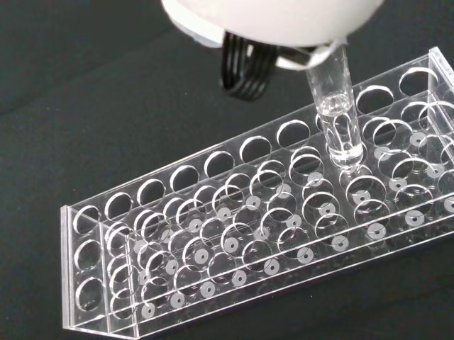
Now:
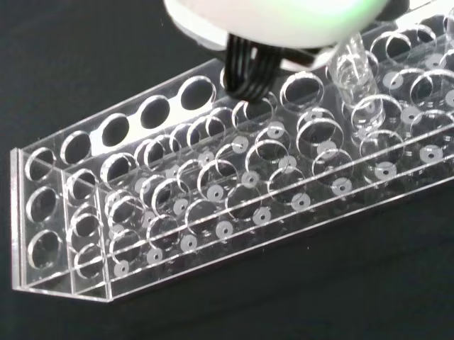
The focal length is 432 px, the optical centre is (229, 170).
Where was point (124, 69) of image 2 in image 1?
[152, 132]
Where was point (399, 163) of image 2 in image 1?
[388, 224]
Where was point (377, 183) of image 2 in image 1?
[370, 243]
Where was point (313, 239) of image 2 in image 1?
[317, 288]
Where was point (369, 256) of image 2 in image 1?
[365, 305]
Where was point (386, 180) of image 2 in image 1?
[378, 241]
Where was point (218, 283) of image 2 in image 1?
[233, 326]
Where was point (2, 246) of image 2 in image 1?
[38, 288]
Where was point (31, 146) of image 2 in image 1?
[79, 204]
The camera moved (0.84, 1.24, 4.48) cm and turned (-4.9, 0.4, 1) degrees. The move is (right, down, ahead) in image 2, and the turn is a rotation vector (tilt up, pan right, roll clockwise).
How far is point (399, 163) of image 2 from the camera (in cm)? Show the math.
Same point in image 1: (388, 224)
Lens distortion: small
Without the rotation = (388, 224) rotated by (4.9, -0.4, -1) degrees = (384, 184)
Shift in y = 184 − 163 = 21 px
Pixels from centre = 184 − 170 = 14 px
Depth = (focal length × move down − pixels from centre × move ahead) ÷ shift = (432 × 1.24 − 14 × 4.48) ÷ 21 = (535.68 − 62.72) ÷ 21 = 472.96 ÷ 21 = 22.5 cm
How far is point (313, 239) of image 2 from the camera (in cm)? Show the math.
Same point in image 1: (317, 288)
Lens distortion: small
Without the rotation = (317, 288) rotated by (4.9, -0.4, -1) degrees = (314, 247)
Shift in y = 247 − 239 = 8 px, too small to triangulate
Estimated depth ≈ 23.8 cm
